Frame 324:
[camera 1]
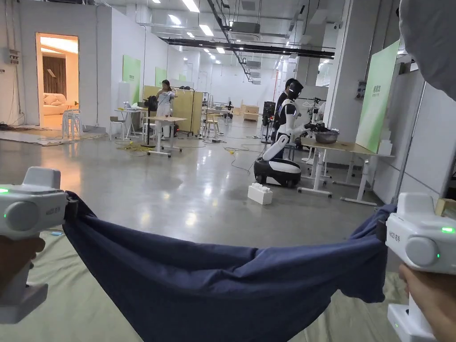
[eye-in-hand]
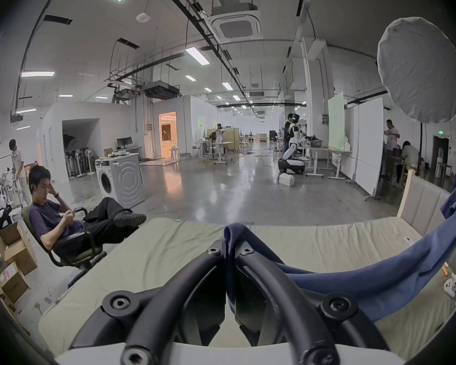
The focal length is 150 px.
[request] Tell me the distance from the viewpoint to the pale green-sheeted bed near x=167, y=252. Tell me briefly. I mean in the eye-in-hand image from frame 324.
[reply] Roughly 2.4 feet.
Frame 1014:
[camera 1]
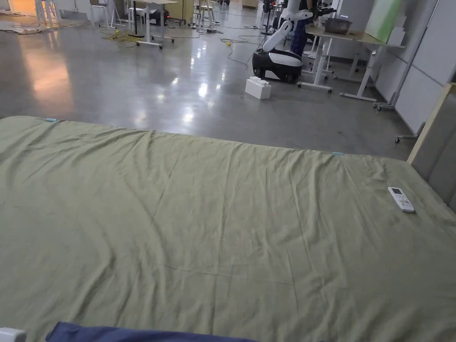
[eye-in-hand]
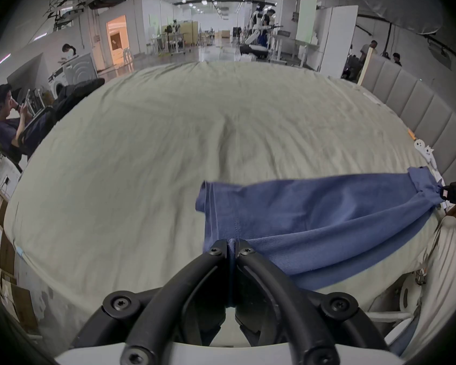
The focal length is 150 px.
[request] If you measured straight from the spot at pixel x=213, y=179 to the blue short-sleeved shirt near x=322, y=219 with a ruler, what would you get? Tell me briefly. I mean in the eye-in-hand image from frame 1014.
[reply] Roughly 0.5 feet.
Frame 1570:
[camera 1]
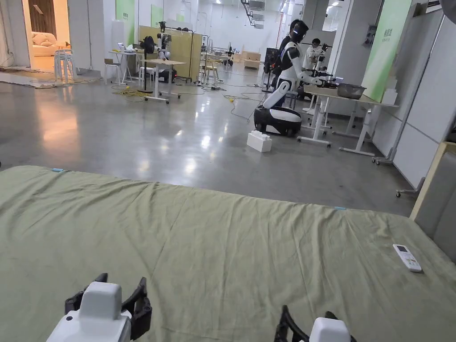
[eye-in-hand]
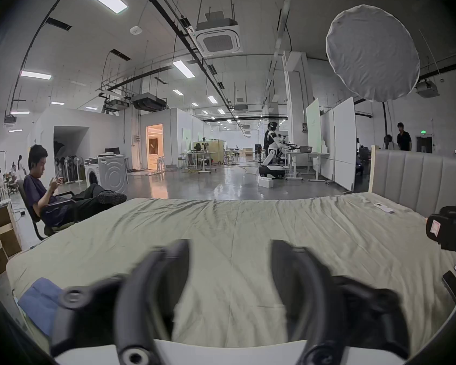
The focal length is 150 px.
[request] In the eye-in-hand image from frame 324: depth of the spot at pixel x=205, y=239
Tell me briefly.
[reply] About 2.8 feet.
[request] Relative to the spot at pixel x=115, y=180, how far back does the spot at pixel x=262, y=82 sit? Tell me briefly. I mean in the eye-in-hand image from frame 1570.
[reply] 14.3 feet.
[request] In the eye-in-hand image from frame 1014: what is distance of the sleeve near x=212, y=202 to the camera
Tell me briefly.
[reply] Roughly 0.6 feet from the viewpoint.
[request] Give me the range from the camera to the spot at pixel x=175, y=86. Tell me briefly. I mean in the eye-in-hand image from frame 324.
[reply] 20.2 feet or so.
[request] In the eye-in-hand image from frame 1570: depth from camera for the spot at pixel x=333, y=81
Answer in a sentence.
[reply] It's roughly 16.6 feet from the lens.
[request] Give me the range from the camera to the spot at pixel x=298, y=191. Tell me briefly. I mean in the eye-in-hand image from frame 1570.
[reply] Maybe 9.1 feet.
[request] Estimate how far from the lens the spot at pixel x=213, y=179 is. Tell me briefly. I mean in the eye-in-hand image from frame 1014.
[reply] 0.7 feet, roughly.
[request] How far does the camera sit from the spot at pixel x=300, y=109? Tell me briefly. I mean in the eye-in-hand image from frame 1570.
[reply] Somewhere near 16.8 feet.
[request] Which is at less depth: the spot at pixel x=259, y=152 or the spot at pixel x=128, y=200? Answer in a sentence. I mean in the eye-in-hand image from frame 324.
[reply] That would be the spot at pixel x=128, y=200.
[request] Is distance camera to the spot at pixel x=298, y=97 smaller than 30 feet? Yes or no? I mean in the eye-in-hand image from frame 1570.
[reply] yes
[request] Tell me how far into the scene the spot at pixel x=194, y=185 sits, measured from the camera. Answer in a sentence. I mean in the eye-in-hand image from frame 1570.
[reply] Its depth is about 12.7 feet.
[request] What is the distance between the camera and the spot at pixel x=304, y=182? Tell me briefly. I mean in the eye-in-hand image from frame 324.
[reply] Roughly 10.3 feet.
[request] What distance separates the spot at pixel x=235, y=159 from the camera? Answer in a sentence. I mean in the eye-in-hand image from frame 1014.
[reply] The depth is 0.8 feet.
